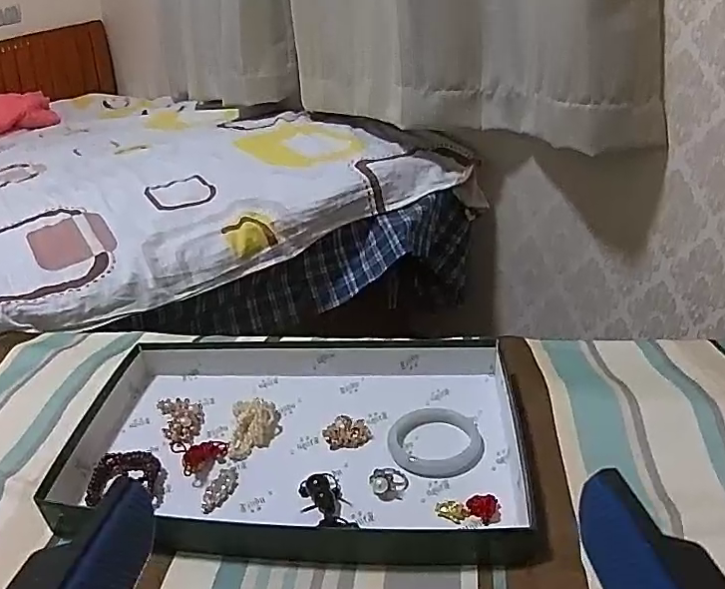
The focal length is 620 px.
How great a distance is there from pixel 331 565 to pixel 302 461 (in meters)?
0.102

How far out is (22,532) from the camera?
37.1cm

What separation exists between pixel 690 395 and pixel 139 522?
0.494 m

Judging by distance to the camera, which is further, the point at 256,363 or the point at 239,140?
the point at 239,140

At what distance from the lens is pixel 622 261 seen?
963 mm

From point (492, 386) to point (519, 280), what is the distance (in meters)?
0.688

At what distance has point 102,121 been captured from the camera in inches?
73.73

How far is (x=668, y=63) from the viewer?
2.559 feet

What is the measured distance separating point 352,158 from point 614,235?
1.588 ft

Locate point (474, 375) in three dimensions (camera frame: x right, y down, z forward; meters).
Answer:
(0.098, 0.071, 0.525)

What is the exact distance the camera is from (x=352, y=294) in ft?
3.302

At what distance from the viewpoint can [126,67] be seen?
98.82 inches

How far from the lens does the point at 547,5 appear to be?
795 mm

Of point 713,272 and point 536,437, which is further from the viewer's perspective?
point 713,272

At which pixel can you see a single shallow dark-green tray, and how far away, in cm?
[517,437], 41.3 cm

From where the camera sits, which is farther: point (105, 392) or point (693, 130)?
point (693, 130)

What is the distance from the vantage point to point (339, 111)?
126.6 cm

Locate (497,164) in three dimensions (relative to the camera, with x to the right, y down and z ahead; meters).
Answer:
(0.250, -0.244, 1.103)
